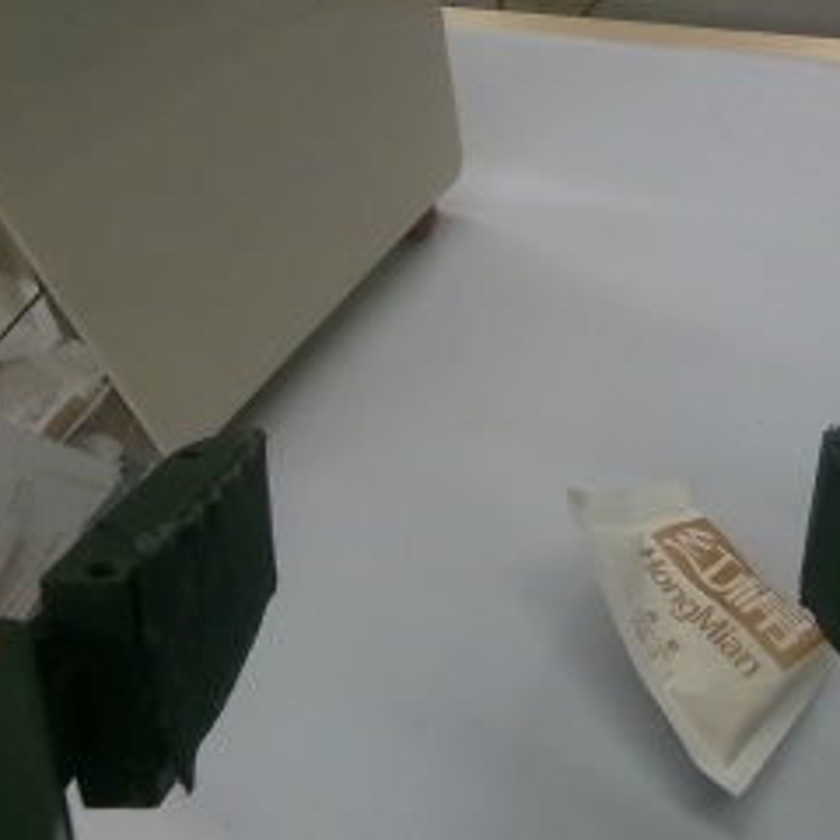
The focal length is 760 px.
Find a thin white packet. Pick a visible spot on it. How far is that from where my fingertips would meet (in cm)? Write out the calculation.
Where the fingertips would meet: at (527, 464), depth ≈ 11.2 cm
Thin white packet: at (729, 649), depth ≈ 15.9 cm
Forward = object depth - fingertip depth = 15.9 - 11.2 = 4.7 cm
Right of the fingertips ≈ 4.6 cm
Down from the fingertips ≈ 4.2 cm
Total distance = sqrt(forward^2 + right^2 + down^2) = sqrt(4.7^2 + 4.6^2 + 4.2^2) = 7.8 cm
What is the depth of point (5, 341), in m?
0.191
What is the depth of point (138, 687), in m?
0.067
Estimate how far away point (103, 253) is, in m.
0.161
